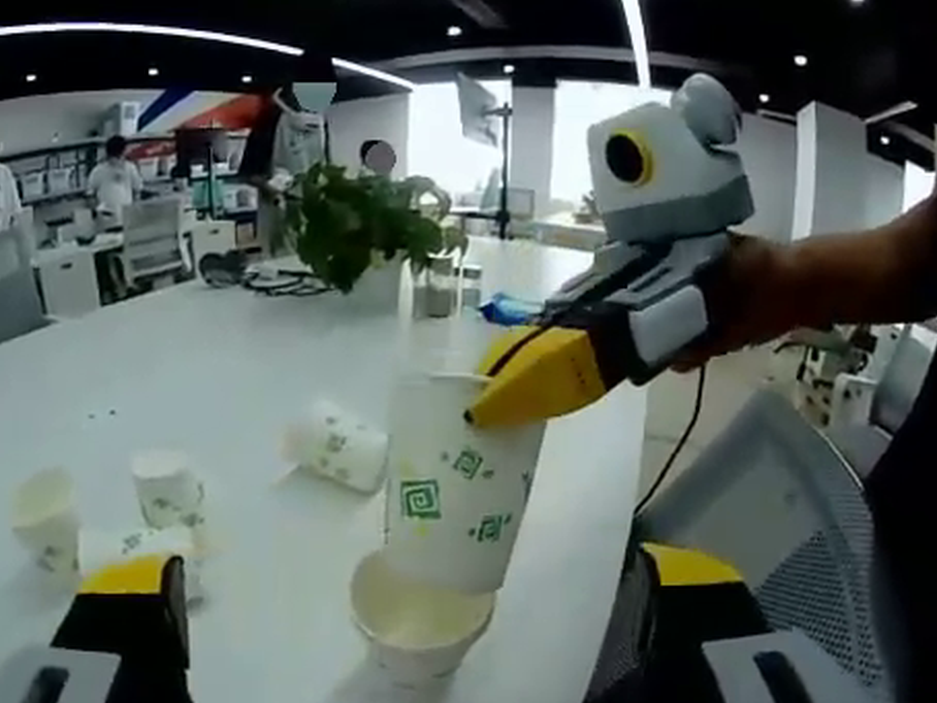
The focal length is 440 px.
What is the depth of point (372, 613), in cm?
18.3
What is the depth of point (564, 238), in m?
3.301
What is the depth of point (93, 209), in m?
3.140
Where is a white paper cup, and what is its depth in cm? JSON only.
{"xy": [459, 483], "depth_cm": 15.5}
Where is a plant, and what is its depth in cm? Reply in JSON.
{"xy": [347, 221], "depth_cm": 77.1}
